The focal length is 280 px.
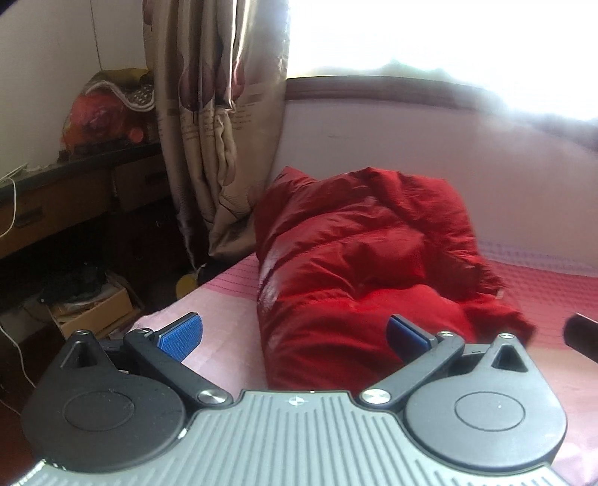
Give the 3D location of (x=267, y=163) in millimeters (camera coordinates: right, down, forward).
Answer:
(-87, -266, 832)

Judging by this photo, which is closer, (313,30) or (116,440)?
(116,440)

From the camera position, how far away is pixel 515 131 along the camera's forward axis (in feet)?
1.546

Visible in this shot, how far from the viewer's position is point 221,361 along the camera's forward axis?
326 mm

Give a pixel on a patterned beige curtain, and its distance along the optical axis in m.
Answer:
(216, 123), 0.709 m

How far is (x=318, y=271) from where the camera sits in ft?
0.843

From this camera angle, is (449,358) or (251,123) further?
(251,123)

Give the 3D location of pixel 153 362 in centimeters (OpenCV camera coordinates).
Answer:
(-4.4, 3.5, 7.3)

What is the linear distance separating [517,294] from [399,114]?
20.08 inches

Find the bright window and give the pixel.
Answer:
[448, 33]

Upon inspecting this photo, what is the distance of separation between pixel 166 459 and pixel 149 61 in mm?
1123

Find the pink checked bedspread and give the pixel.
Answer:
(552, 295)

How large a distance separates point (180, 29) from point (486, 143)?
920 mm

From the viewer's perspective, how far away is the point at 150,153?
83.8 cm

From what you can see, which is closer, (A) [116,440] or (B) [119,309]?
(A) [116,440]

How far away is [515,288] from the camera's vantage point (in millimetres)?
452

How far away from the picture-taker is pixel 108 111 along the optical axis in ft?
2.361

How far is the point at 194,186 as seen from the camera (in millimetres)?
780

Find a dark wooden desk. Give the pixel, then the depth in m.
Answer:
(75,186), 0.654 m

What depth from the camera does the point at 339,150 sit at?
740 millimetres

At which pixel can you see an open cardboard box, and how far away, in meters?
[93, 310], 0.829 meters

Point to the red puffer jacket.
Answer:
[358, 269]

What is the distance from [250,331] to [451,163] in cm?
60.2
